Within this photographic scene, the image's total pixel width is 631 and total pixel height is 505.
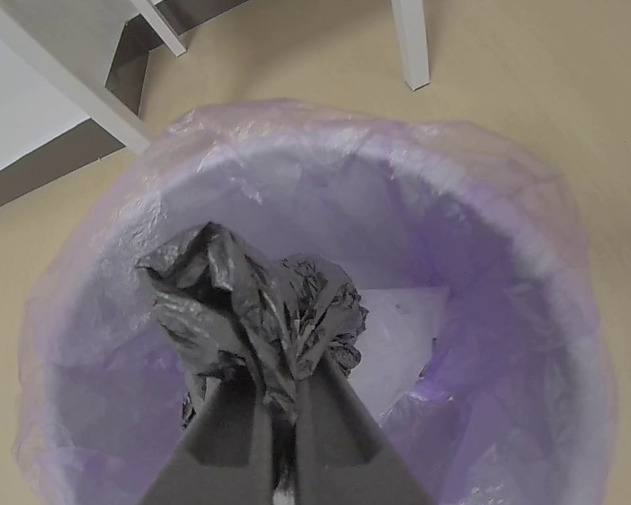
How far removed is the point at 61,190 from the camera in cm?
56.0

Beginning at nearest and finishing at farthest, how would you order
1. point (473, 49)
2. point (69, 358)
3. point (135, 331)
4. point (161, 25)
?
1. point (69, 358)
2. point (135, 331)
3. point (473, 49)
4. point (161, 25)

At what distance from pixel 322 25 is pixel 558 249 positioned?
0.542 meters

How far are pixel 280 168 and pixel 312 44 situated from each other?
445 mm

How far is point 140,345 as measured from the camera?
0.565 feet

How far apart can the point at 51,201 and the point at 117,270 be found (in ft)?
1.968

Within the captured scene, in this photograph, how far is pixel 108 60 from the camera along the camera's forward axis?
492mm

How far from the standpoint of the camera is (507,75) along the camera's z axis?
36.8 cm

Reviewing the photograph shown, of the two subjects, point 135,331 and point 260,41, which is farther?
point 260,41

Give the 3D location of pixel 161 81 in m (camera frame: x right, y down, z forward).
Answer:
(-0.307, -0.327, 0.569)

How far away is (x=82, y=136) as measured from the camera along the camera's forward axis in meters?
0.485

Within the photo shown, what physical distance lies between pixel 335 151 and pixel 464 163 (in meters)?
0.050

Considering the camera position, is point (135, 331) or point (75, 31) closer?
point (135, 331)

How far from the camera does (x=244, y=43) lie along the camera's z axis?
0.529 m

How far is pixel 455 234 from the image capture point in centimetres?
12.9

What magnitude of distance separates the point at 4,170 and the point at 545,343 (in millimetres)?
837

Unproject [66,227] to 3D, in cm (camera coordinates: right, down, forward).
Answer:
(-45.8, -2.3, 53.5)

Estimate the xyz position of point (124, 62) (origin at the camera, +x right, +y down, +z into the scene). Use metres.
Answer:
(-0.381, -0.360, 0.534)

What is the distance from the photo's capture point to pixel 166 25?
0.512 metres

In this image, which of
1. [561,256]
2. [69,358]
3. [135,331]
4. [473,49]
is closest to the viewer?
[561,256]

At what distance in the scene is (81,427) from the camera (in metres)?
0.141

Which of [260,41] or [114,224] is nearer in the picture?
[114,224]

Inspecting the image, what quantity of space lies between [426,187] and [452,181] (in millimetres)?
10
